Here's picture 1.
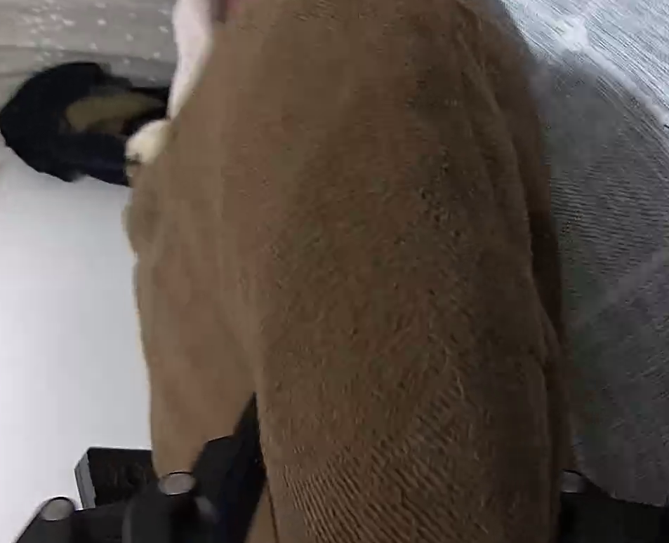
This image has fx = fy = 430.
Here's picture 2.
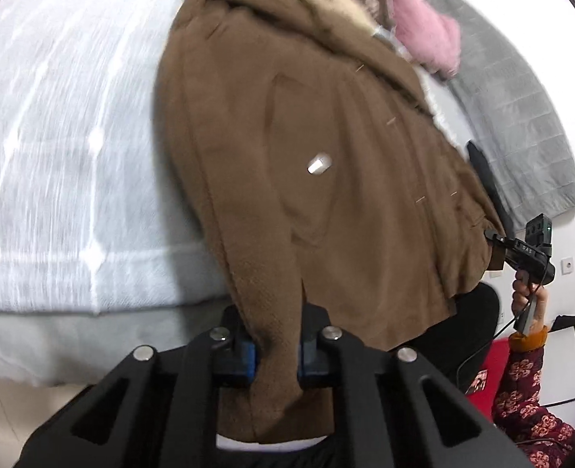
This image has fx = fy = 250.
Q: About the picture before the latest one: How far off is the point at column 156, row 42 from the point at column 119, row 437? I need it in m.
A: 1.67 metres
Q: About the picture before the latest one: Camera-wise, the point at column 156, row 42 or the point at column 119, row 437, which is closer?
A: the point at column 119, row 437
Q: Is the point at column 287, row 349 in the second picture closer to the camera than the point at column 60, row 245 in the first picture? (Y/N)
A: Y
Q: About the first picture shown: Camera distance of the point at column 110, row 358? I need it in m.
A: 1.51 metres
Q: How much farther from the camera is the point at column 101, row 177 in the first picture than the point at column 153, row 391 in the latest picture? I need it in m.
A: 1.82 metres
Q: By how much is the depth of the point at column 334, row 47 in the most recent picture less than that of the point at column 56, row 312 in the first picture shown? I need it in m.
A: 1.27 metres
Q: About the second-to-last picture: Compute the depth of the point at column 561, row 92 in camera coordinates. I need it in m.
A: 0.10 metres
